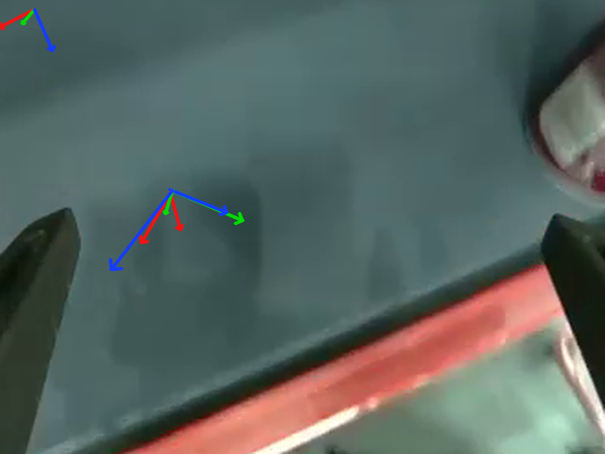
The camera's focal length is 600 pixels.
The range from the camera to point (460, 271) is two hundred thirty-four millimetres.
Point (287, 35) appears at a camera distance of two hundred sixty-six millimetres.
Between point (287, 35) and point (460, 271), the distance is one hundred twenty-five millimetres.
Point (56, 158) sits two hundred thirty-three millimetres from the camera.
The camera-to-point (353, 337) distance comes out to two hundred twenty-one millimetres.
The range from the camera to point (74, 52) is two hundred fifty-two millimetres.
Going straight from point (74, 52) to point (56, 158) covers fifty millimetres.
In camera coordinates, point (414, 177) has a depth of two hundred forty-seven millimetres.
